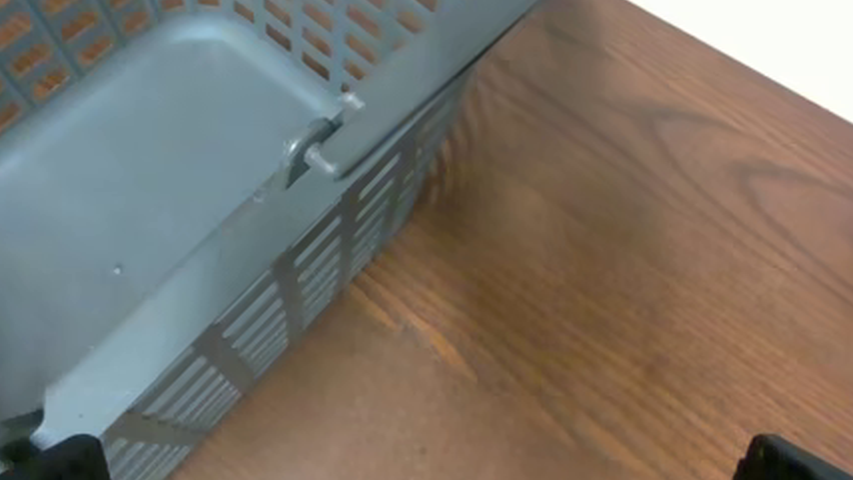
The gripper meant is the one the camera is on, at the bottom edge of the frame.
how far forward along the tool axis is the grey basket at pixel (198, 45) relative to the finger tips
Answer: Approx. 41.4 centimetres
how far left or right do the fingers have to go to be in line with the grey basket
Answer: Left by 16.0 centimetres
